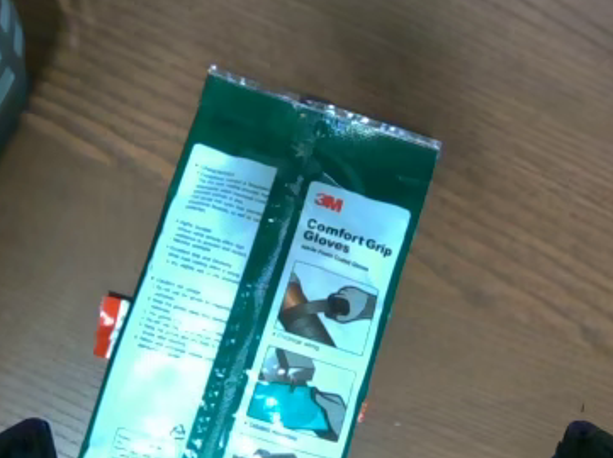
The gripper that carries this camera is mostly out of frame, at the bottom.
the package at pixel 282,290 sideways distance from gripper: Left: 10 millimetres.
axial distance tip to the package at pixel 282,290: 189 millimetres.
